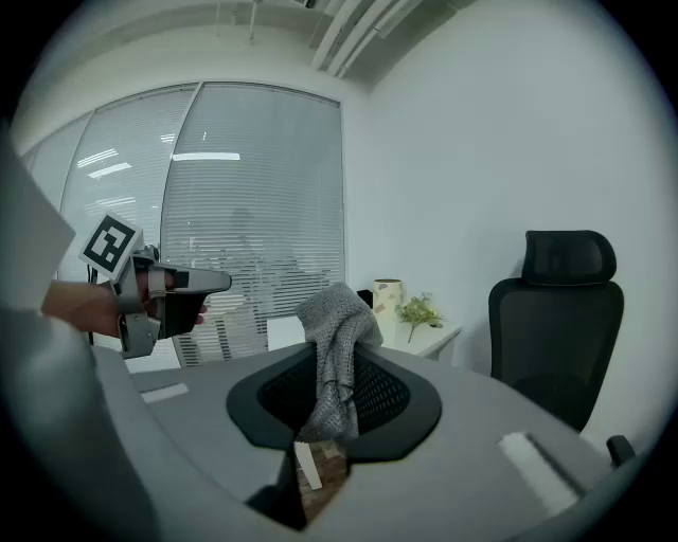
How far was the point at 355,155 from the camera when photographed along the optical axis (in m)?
0.98

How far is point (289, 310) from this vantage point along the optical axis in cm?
90.1

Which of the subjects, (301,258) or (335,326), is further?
(301,258)

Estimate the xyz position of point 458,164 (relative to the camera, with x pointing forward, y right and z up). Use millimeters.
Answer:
(536, 530, 456)

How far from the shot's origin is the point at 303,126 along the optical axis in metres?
0.85

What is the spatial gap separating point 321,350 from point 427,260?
81.5cm

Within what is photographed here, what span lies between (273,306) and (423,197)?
3.306 ft

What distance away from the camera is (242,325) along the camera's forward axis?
0.79 meters

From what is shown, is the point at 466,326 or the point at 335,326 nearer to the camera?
the point at 335,326

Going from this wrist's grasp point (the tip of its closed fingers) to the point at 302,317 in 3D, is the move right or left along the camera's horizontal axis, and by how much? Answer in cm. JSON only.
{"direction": "left", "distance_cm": 2.0}

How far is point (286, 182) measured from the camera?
84.4cm

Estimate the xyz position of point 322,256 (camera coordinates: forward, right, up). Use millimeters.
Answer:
(968, -95, 67)

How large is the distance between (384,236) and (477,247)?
579mm

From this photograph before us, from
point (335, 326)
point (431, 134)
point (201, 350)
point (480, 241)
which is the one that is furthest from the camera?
point (201, 350)

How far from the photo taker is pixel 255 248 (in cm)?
80.5

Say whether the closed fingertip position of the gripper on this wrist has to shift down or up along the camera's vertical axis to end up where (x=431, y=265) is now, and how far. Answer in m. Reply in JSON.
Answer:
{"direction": "up", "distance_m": 0.066}

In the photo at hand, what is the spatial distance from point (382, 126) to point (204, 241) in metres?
1.36

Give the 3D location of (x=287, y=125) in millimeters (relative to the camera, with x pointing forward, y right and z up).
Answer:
(804, -326, 919)

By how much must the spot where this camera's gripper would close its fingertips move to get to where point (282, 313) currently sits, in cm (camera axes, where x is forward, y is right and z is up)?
(77.6, -31.8, -21.6)

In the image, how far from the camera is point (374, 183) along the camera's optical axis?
105.6cm

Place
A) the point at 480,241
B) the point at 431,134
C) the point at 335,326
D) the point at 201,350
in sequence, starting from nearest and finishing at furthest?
the point at 335,326
the point at 480,241
the point at 431,134
the point at 201,350

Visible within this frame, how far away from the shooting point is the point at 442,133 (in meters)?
0.56

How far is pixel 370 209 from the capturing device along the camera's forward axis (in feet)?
3.44

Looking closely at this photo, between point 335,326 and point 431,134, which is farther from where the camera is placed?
point 431,134

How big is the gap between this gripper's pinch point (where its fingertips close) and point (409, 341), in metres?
0.55

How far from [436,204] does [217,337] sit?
1345mm

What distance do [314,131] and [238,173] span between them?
1.869 ft
